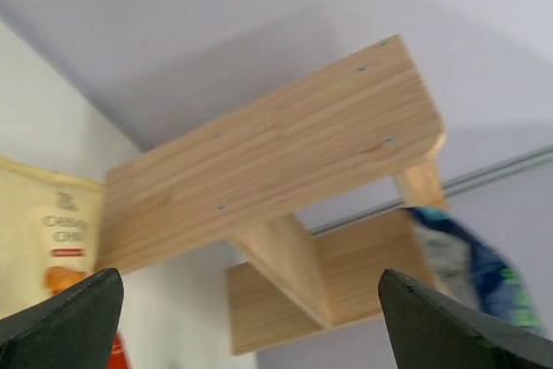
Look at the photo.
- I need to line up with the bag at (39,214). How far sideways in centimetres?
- Left: 23.8 centimeters
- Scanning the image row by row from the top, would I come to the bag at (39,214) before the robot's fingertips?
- Yes
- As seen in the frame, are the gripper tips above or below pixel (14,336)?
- Above
